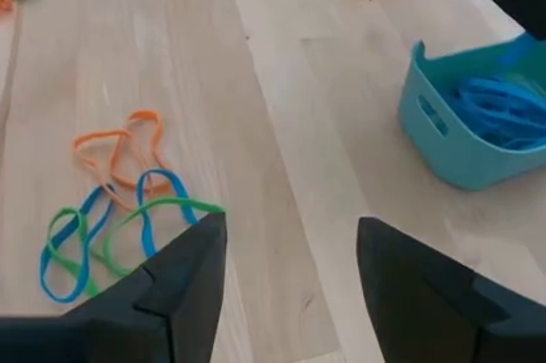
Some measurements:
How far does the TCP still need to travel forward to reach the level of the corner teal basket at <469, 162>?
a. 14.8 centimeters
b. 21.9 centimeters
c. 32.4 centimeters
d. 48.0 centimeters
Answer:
a. 14.8 centimeters
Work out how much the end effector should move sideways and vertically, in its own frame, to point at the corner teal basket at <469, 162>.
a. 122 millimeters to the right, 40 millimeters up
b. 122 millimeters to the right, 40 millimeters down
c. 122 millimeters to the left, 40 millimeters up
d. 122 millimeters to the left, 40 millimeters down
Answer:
b. 122 millimeters to the right, 40 millimeters down
